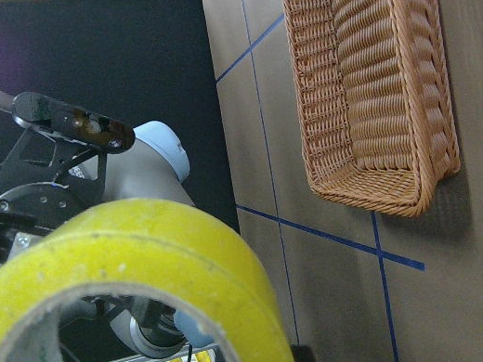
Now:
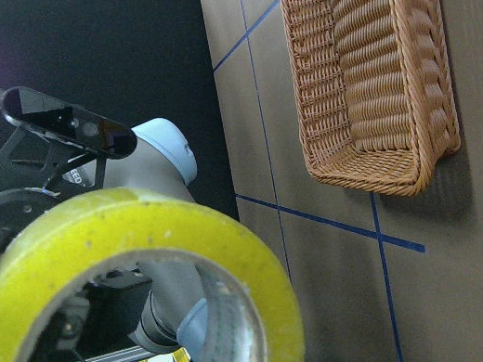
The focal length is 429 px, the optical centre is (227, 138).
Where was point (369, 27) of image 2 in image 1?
[372, 49]
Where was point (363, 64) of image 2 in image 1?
[366, 84]
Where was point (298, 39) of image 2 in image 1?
[302, 58]
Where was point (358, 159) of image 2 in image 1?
[359, 176]
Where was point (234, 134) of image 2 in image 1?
[236, 145]
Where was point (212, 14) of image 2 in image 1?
[215, 26]
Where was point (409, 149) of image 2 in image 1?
[410, 170]
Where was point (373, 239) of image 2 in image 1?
[374, 255]
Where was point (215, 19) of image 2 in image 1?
[218, 31]
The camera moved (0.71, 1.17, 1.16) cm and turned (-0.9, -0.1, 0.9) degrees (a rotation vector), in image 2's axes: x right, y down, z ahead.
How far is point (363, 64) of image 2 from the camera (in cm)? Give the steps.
Match in image 1: (366, 84)
Lens distortion: small
Without the rotation = (366, 84) rotated by (0.9, 0.1, -0.9) degrees = (366, 75)
Parallax in y = 75 - 64 = 11 px
Pixels from centre = 75 - 138 = -63 px
Depth = (focal length * move down - pixels from centre * move ahead) / parallax = (429 * 1.17 - (-63) * 1.16) / 11 = (501.93 - (-73.08)) / 11 = 575.01 / 11 = 52.3 cm
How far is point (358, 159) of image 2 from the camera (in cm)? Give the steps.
Match in image 1: (359, 176)
Lens distortion: small
Without the rotation = (359, 176) rotated by (0.9, 0.1, -0.9) degrees = (360, 167)
Parallax in y = 167 - 159 = 8 px, too small to triangulate
Estimated depth: about 54.9 cm
